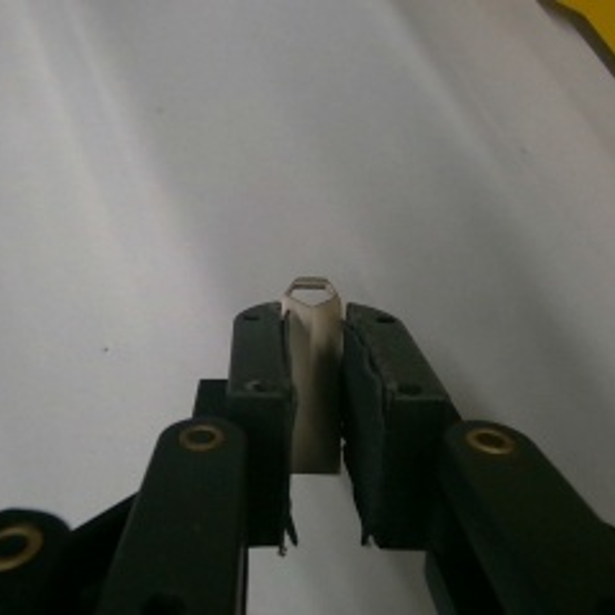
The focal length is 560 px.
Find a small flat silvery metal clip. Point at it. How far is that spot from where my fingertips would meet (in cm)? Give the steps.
Where the fingertips would meet: at (302, 339), depth ≈ 11.2 cm
Small flat silvery metal clip: at (313, 372), depth ≈ 9.1 cm
Forward = object depth - fingertip depth = 9.1 - 11.2 = -2.1 cm
Right of the fingertips ≈ 0.0 cm
Down from the fingertips ≈ 0.4 cm
Total distance = sqrt(forward^2 + right^2 + down^2) = sqrt((-2.1)^2 + 0.0^2 + 0.4^2) = 2.1 cm
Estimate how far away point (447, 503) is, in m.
0.067
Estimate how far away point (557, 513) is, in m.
0.055
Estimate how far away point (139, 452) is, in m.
0.142
